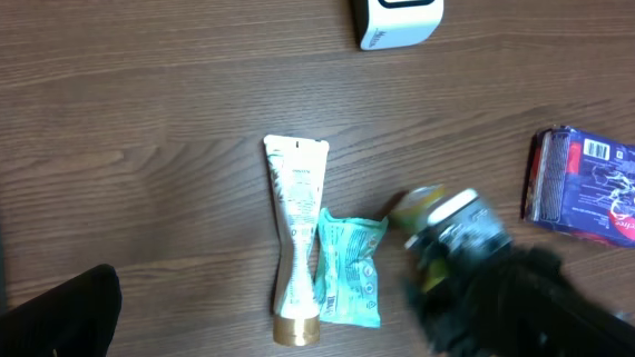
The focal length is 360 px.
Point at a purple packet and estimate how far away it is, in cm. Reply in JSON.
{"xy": [589, 200], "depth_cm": 40.9}
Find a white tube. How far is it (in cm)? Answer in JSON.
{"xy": [295, 155], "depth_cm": 39.0}
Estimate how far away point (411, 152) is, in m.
0.441
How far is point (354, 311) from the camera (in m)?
0.392
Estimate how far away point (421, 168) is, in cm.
44.1
